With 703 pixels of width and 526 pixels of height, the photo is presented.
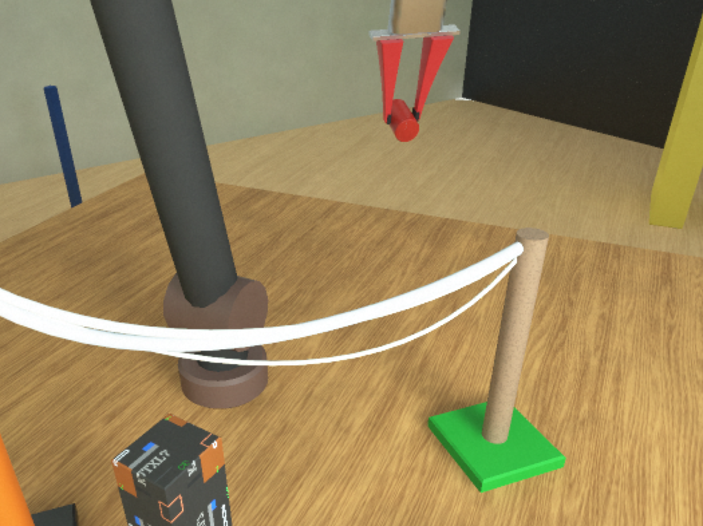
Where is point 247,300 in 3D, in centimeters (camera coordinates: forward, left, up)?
(56.5, 9.7, -3.5)

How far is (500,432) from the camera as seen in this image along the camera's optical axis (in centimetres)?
53.7

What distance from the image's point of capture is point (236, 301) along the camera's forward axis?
548 mm

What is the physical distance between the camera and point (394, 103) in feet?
3.121

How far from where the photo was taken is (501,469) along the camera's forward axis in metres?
0.516

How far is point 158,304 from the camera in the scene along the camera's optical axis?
77.1cm

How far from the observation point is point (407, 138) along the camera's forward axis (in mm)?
936

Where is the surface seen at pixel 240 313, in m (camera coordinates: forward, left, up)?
(0.559, 0.103, -0.047)

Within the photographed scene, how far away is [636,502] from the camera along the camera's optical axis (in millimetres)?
509

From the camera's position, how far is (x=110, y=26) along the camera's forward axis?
16.01 inches

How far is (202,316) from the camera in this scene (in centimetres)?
55.4
